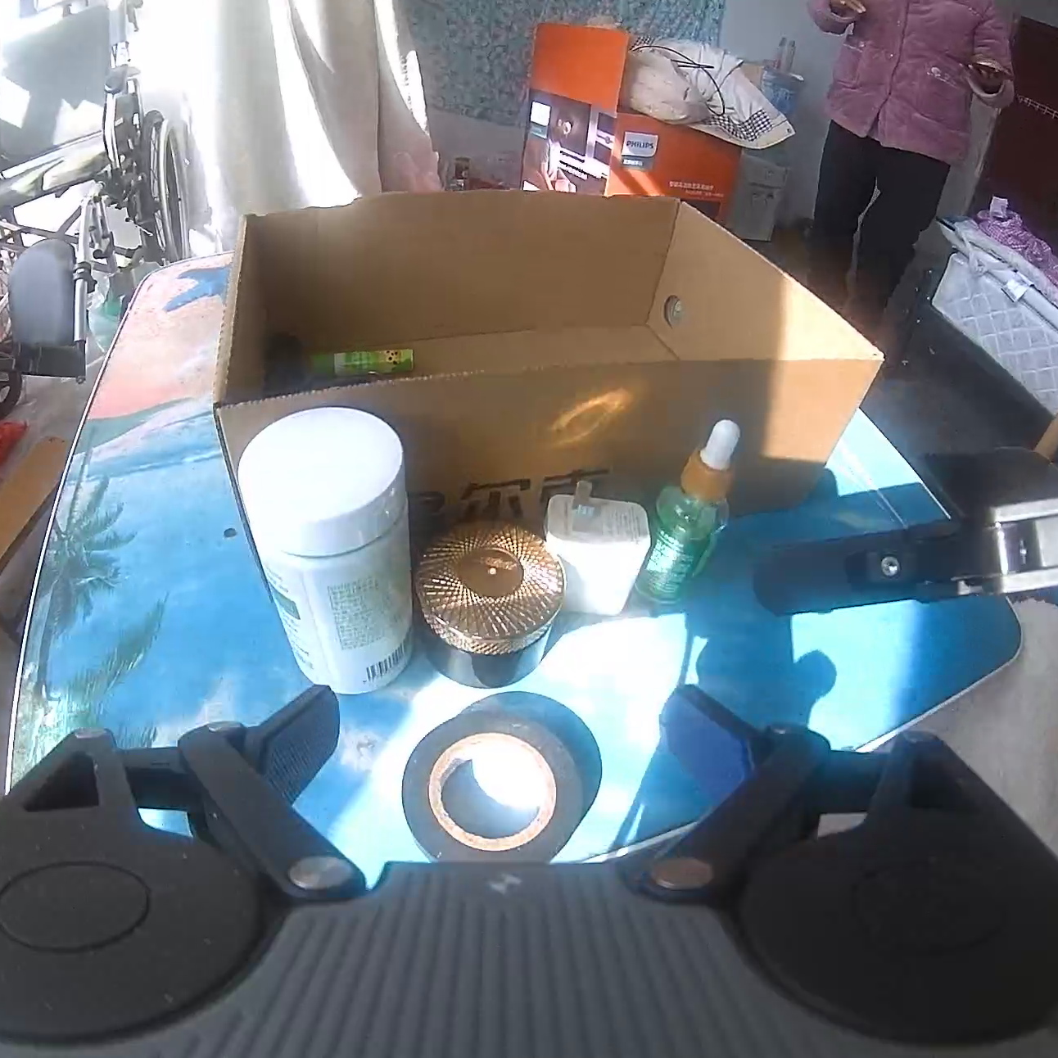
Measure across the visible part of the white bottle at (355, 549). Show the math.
Real size ≈ 5.0 cm
Edges: (259, 556), (409, 546)
Size in pixels = √((409 - 259)² + (556 - 546)²) = 150 px
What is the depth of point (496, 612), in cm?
22.7
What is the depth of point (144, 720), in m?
0.23
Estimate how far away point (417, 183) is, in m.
1.37
